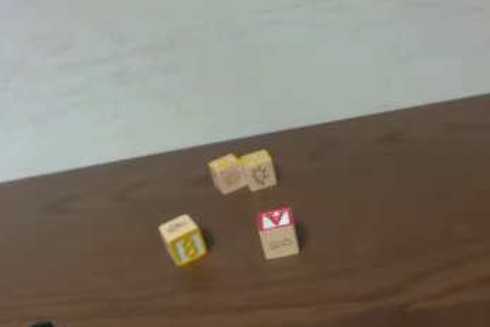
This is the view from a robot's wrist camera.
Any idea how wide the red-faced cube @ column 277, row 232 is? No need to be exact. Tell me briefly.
Around 1 in across.
